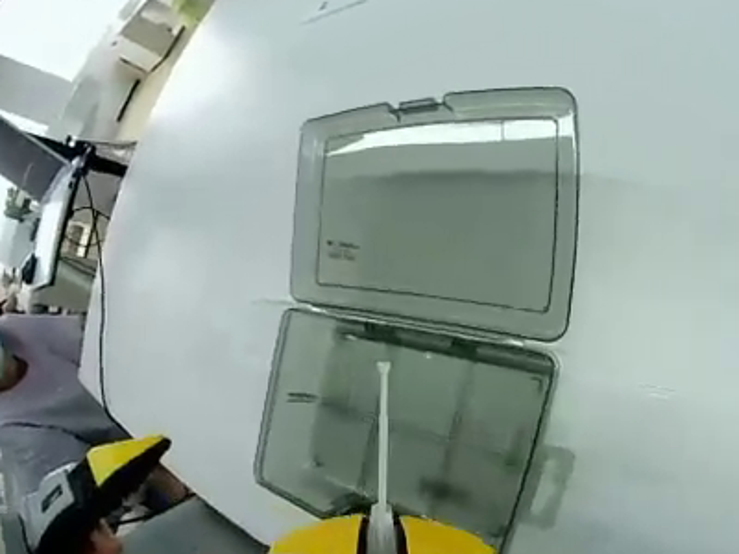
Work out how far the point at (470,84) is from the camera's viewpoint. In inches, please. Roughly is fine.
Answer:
Its depth is about 11 inches.
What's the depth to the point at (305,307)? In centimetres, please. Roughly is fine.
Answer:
About 24 centimetres from the camera.
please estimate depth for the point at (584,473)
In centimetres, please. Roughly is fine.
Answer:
16 centimetres.
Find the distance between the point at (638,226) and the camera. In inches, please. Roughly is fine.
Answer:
Close to 7 inches.
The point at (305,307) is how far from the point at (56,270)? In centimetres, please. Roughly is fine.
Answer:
Approximately 68 centimetres.
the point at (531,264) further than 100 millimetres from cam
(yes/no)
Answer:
yes
